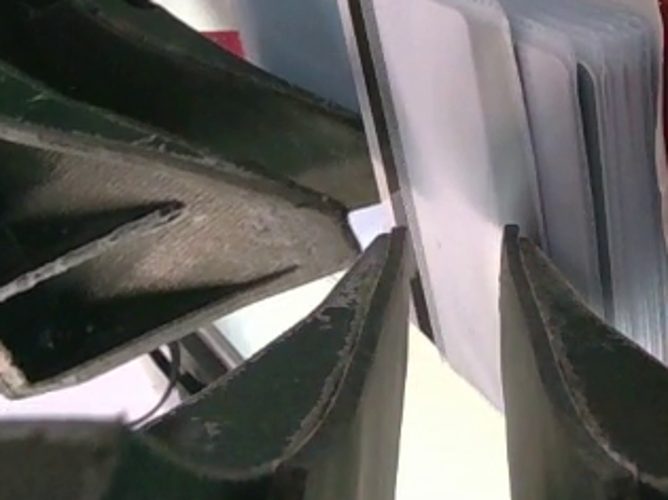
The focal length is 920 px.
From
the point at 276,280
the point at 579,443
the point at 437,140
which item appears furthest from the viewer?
the point at 276,280

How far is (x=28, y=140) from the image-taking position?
17.7 cm

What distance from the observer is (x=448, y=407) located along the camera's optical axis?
25.5 cm

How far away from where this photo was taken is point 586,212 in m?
0.13

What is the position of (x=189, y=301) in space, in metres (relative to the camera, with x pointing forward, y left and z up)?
(0.195, 0.029, -0.010)

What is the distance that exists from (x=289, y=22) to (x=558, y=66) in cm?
10.4

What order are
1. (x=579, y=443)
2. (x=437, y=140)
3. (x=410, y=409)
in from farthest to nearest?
(x=410, y=409) → (x=437, y=140) → (x=579, y=443)

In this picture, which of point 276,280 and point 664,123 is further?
point 276,280

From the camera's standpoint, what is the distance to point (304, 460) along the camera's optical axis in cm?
6.6

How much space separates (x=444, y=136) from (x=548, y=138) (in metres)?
0.03

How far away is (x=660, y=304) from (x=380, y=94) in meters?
0.07

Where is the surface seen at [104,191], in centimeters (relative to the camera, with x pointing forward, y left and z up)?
(18.8, 4.4, 1.2)

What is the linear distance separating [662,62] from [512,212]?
4.1 cm

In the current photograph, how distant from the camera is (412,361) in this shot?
0.27 m

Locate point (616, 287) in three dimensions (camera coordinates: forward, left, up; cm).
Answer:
(13.0, -4.1, -0.5)

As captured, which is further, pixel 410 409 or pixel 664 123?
pixel 410 409

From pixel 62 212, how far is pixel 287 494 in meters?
0.15

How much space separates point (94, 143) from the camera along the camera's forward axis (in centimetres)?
17.8

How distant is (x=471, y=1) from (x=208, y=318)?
92mm

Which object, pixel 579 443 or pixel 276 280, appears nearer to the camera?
pixel 579 443

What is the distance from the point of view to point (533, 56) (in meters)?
0.12

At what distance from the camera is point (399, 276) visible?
129 mm

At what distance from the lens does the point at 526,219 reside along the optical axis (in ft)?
0.47
